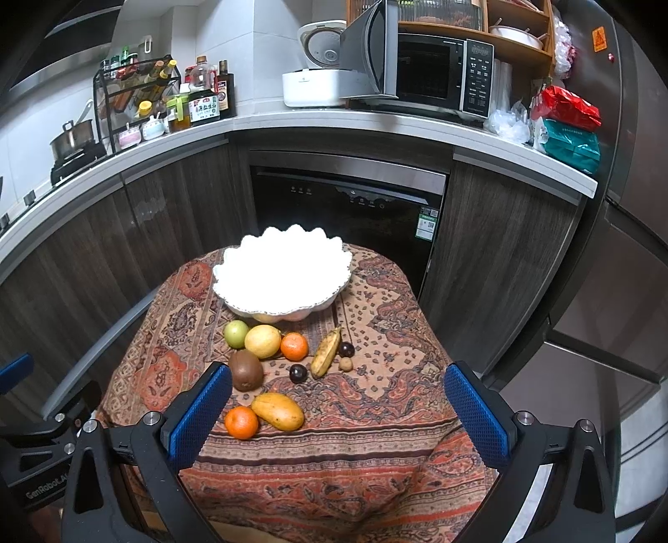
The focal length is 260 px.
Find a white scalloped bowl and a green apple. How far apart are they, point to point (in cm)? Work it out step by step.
White scalloped bowl: at (267, 289), depth ≈ 53.2 cm
Green apple: at (235, 332), depth ≈ 40.7 cm
Gap across the image ≈ 7.7 cm
Depth gap = 53.2 - 40.7 = 12.5 cm
Distance = √(gap across the image² + depth gap²) = √(7.7² + 12.5²) = 14.7 cm
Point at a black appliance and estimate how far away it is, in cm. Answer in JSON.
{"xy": [344, 195], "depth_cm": 64.9}
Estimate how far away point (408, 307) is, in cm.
50.1
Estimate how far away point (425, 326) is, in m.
0.481
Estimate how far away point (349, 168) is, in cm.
59.5
